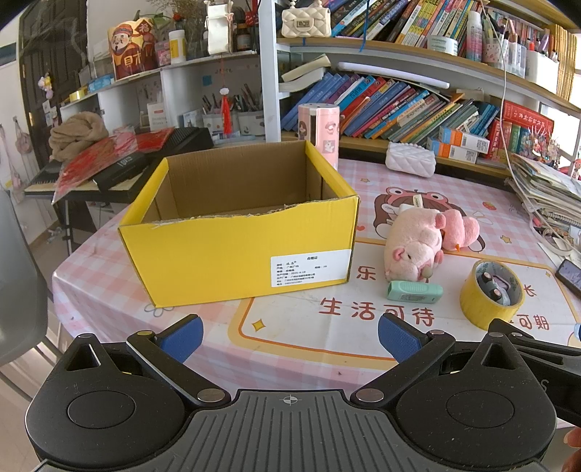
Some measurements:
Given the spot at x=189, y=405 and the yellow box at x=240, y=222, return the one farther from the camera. The yellow box at x=240, y=222
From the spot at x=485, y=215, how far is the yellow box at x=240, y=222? 49.8 cm
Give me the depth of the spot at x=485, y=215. 45.5 cm
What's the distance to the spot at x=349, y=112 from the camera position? 67.2 cm
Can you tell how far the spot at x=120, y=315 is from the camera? 29.1 cm
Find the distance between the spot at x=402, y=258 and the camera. 28.9 cm
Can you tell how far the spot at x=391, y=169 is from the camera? 59.9 cm
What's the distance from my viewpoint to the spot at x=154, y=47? 67.1 cm
